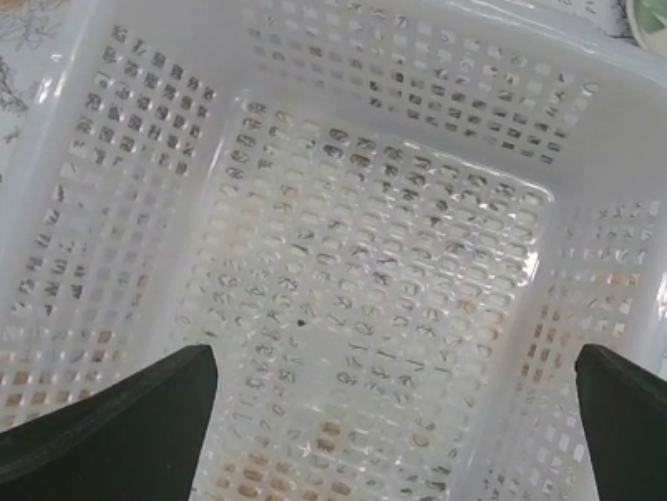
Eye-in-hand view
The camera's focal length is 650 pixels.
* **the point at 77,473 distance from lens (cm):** 9
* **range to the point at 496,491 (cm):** 31
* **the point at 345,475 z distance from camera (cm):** 35
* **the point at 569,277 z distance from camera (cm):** 31
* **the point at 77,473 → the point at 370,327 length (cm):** 27
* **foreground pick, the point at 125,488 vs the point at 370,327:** point at 125,488
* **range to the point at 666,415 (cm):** 9
